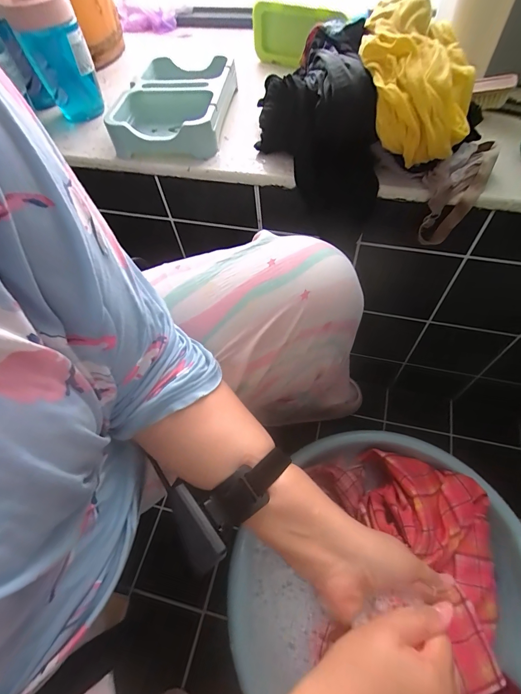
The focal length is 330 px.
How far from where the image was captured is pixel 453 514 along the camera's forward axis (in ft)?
1.574

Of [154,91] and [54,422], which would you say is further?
[154,91]

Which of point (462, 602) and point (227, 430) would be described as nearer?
point (227, 430)

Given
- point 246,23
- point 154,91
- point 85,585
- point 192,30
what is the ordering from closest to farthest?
point 85,585 < point 154,91 < point 246,23 < point 192,30

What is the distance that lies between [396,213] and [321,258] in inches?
6.62

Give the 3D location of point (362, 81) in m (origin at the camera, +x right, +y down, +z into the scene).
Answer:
(0.108, -0.278, 0.358)

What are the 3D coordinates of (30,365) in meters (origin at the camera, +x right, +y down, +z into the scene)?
(-0.115, 0.010, 0.172)

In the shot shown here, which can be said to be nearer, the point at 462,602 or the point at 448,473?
the point at 462,602

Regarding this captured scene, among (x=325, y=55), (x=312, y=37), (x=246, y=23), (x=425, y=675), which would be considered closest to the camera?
(x=425, y=675)

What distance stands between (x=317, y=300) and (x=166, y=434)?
0.187m

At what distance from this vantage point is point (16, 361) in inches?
6.50

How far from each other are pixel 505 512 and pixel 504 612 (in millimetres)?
133

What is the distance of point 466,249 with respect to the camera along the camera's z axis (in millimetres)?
443

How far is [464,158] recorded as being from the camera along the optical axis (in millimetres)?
386

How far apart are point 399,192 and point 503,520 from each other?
49.9 centimetres

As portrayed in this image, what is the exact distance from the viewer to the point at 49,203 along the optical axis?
0.581 feet

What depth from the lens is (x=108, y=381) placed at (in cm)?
24.0

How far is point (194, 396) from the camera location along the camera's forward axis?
0.287 metres

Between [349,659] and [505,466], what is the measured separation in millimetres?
679

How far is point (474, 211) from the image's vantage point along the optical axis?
396mm

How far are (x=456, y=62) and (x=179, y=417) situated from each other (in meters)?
0.463

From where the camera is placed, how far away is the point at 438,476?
0.525 m

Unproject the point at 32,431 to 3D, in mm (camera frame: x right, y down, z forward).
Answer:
(-114, 43, 171)
